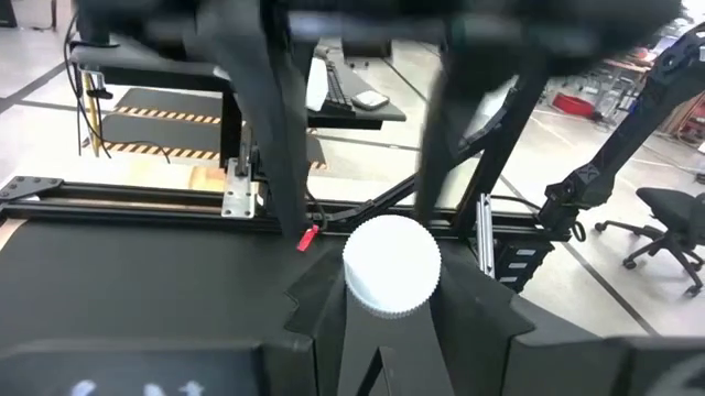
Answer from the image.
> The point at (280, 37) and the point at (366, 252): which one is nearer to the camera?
the point at (366, 252)
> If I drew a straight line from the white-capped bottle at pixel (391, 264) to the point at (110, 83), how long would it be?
roughly 32.9 in
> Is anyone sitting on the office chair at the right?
No, the office chair is empty.
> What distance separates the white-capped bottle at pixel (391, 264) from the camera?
roughly 3.7 in
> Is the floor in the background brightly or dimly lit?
The floor in the background is brightly lit.
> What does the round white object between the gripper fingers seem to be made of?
It seems to be made of plastic.
